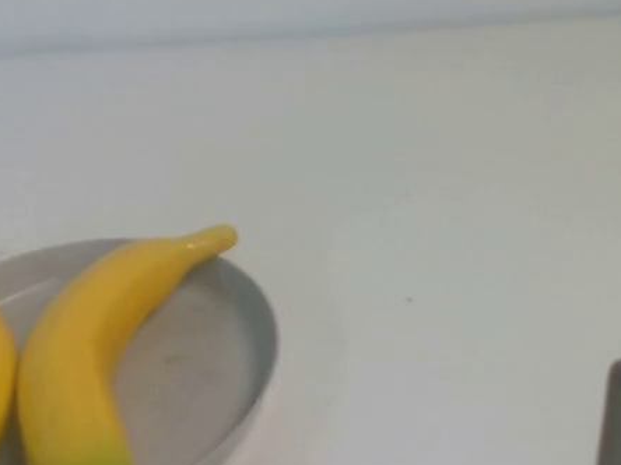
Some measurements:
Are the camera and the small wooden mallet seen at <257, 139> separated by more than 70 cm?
not in frame

For this image, determine the depth of point <108, 341>. Answer in cm.
34.1 cm

Determine whether the grey plate seen at <203, 376> is located at a distance greater than 60 cm from the camera.
no

